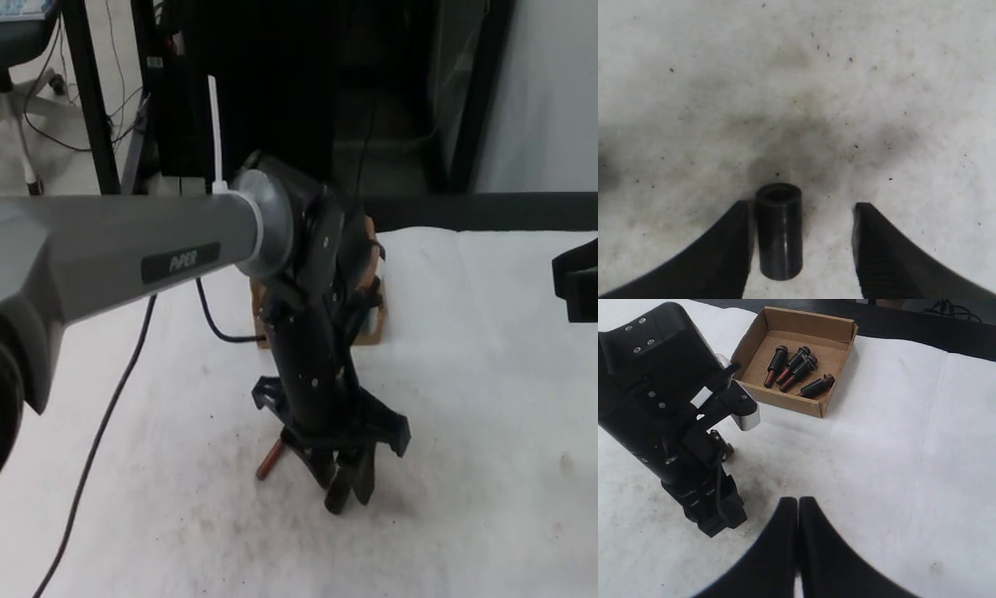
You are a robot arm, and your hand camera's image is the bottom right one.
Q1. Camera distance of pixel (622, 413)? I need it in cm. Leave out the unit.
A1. 21.5

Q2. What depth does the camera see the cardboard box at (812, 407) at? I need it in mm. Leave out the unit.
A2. 406

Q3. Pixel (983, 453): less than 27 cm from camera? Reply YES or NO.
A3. NO

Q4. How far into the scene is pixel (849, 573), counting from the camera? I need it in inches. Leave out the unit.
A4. 2.7

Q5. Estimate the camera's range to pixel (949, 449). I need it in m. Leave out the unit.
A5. 0.383

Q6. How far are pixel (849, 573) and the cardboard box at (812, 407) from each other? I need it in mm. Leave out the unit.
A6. 344

